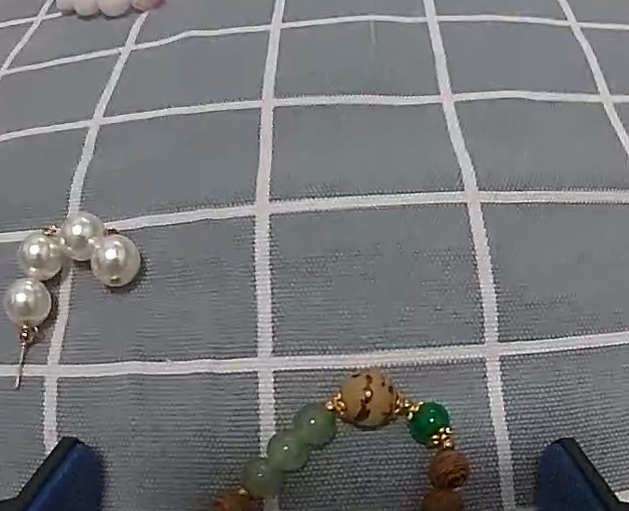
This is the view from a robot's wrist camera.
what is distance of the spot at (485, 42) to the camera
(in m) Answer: approximately 0.167 m
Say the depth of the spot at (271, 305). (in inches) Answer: approximately 4.9 in
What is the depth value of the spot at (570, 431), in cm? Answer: approximately 10.8 cm
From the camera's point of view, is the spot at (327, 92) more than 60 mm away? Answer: yes
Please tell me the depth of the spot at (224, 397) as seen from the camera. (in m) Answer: approximately 0.115 m
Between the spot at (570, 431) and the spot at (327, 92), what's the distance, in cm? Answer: approximately 10.8 cm
